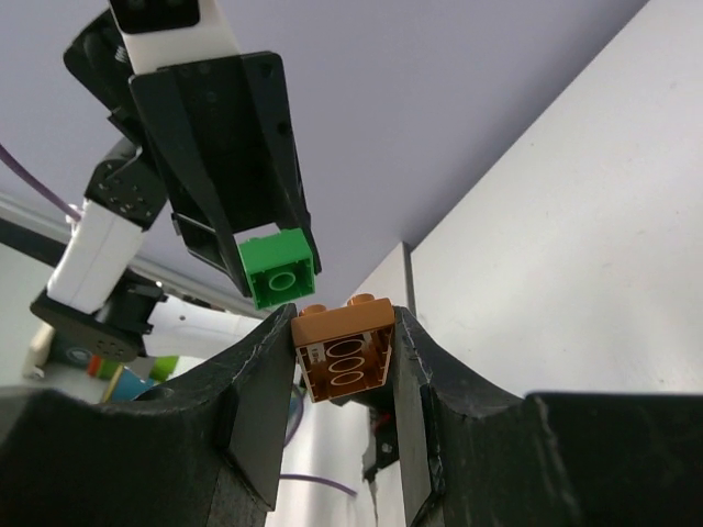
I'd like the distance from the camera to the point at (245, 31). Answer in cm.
58.8 centimeters
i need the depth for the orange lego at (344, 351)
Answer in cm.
14.0 centimeters
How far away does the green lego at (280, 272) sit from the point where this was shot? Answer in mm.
201 millimeters
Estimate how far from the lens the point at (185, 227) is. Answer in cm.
24.7 centimeters
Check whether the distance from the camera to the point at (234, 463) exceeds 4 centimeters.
yep
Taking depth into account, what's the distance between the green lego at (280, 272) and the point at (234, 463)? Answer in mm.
131 millimeters
